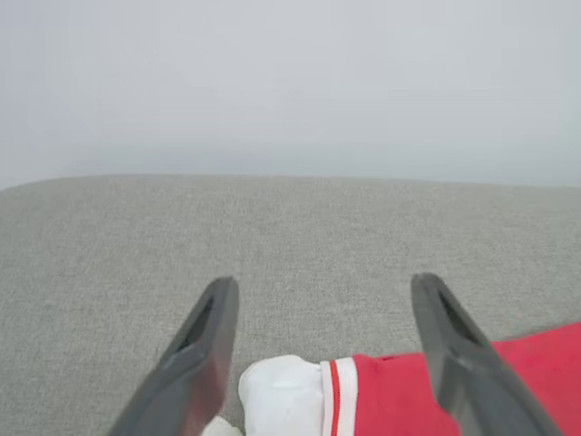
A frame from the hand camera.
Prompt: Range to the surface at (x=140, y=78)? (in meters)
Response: The surface at (x=140, y=78) sits about 0.504 m away.

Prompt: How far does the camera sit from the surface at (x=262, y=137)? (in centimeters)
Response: Estimated at 54.9 cm.

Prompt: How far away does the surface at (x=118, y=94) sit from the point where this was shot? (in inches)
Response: Somewhere near 20.3 in.

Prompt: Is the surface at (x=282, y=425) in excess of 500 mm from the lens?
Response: No

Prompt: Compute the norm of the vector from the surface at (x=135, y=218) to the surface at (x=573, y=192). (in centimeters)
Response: Roughly 43.2 cm in a straight line.

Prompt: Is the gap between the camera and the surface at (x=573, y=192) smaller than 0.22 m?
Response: No

